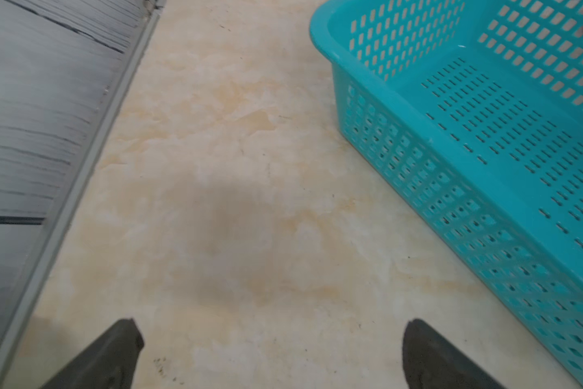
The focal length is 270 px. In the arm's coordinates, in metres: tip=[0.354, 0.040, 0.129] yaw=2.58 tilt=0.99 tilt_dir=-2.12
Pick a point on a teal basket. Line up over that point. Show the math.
Teal basket: pixel (481, 45)
Spot straight below the gripper: (264, 335)
Gap right in the picture ≈ 0.240 m
Gap up in the picture ≈ 0.261 m
Picture right, in the arm's axes = (cos(yaw), sin(yaw)) = (cos(2.58), sin(2.58)) = (-0.846, 0.533)
Picture up, in the arm's axes = (-sin(yaw), cos(yaw)) = (-0.533, -0.846)
Move = gap right · picture right + gap up · picture up = 0.240 · (-0.846, 0.533) + 0.261 · (-0.533, -0.846) = (-0.342, -0.093) m
Target = tip + move = (0.354, 0.040) + (-0.342, -0.093) = (0.012, -0.053) m
Length of the move = √((-0.342)² + (-0.093)²) = 0.354 m
Lined up to begin with (within 0.02 m)? 0.354 ≥ 0.02, so no
